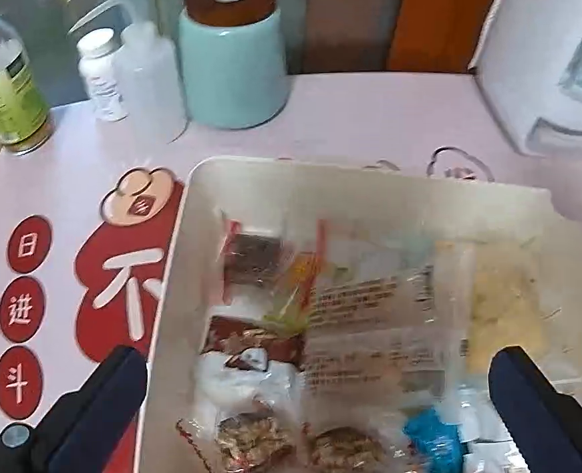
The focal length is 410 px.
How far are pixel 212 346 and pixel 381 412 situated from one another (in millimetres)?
131

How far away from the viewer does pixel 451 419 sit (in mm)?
240

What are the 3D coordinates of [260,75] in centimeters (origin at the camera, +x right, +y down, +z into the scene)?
(-2.9, -15.2, 36.6)

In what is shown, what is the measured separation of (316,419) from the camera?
26.2 centimetres

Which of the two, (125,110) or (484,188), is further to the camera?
(125,110)

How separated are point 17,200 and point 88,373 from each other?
0.683 ft

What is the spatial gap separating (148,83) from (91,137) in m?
0.114

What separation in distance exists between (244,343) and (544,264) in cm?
26.6

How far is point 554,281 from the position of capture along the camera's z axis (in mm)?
298

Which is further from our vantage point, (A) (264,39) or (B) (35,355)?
(A) (264,39)

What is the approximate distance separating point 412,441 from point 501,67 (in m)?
0.398

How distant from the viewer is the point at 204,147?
40.1 cm

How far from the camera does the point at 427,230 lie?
0.333 m

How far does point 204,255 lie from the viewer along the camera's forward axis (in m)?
0.299

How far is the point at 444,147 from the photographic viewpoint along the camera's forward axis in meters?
0.419

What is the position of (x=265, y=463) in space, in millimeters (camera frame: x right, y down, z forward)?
(-18, 145, 234)

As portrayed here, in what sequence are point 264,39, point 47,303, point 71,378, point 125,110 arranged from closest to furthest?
point 71,378
point 47,303
point 264,39
point 125,110

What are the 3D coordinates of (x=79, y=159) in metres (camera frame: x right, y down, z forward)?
(-0.224, -0.081, 0.389)

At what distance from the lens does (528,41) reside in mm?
334

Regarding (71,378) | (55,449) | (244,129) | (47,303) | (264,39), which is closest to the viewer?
(55,449)

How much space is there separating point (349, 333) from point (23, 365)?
26.4 cm

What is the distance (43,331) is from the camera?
0.963 feet

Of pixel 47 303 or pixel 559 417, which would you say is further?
pixel 47 303
